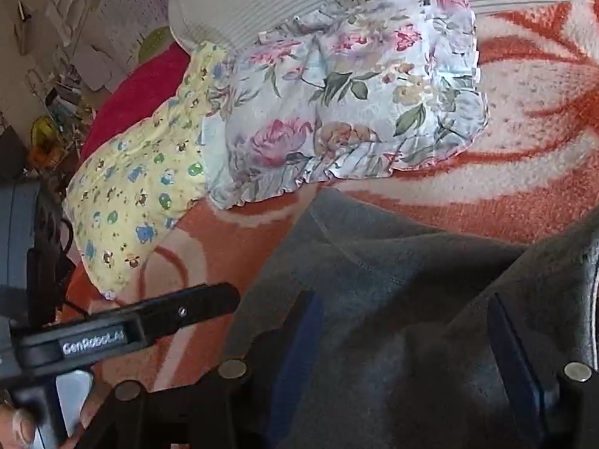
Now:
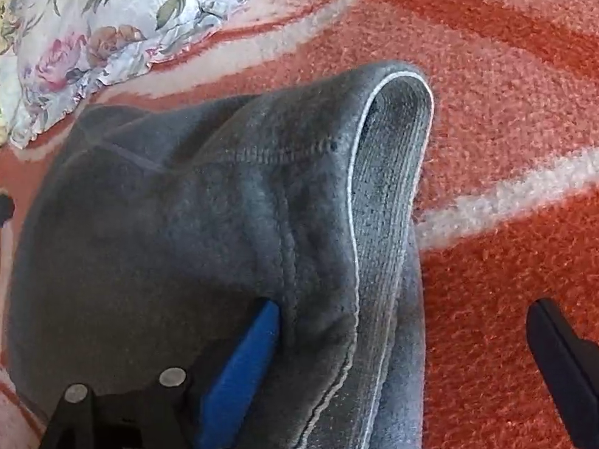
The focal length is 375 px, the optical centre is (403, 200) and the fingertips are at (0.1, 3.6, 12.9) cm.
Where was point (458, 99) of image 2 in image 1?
out of view
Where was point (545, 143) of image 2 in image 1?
out of view
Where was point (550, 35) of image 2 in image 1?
out of view
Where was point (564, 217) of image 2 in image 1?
out of view
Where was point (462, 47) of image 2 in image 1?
out of view
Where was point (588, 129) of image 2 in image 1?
out of view
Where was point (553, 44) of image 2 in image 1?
out of view
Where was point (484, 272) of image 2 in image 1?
out of view
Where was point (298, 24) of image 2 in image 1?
[546, 158]
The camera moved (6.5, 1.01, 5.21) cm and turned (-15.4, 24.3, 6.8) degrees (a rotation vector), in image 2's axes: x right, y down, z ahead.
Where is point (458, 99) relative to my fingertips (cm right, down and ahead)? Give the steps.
In image 1: out of view, so can't triangulate
Depth by eye ≈ 18.8 cm
Right of the camera = (x - centre x) × depth / focal length = (458 - 403) × 18.8 / 375 = 2.8 cm
Down from the camera = (y - centre y) × depth / focal length = (99 - 200) × 18.8 / 375 = -5.1 cm
From the fingertips = (right, down, depth) - fingertips = (2.8, -5.1, 18.8) - (0.1, 3.6, 12.9) = (2.7, -8.7, 5.9) cm
Between the fingers? no
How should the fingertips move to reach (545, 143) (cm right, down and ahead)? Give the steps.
In image 1: out of view, so can't triangulate
Depth by eye ≈ 16.6 cm
Right of the camera ≈ 6.7 cm
Down from the camera ≈ -2.7 cm
From the fingertips = (right, down, depth) - fingertips = (6.7, -2.7, 16.6) - (0.1, 3.6, 12.9) = (6.6, -6.3, 3.7) cm
Between the fingers? no
